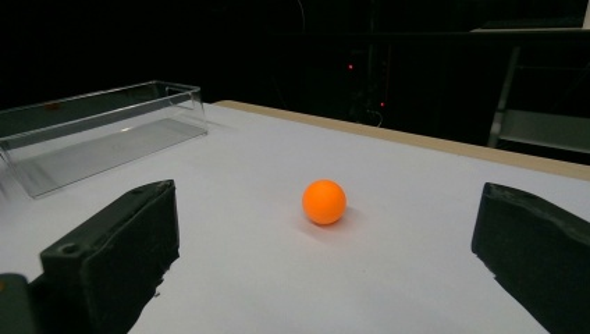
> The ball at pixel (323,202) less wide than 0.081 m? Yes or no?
Yes.
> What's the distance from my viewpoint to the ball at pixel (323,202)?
0.261 m.
